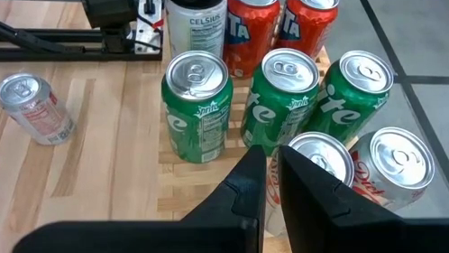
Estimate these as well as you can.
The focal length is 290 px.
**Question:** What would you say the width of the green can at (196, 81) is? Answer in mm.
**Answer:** 55

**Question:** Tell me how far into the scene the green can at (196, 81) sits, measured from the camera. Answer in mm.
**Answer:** 243

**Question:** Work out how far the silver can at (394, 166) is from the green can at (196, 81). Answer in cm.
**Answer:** 17.1

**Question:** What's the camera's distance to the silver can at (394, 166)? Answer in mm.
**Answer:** 226

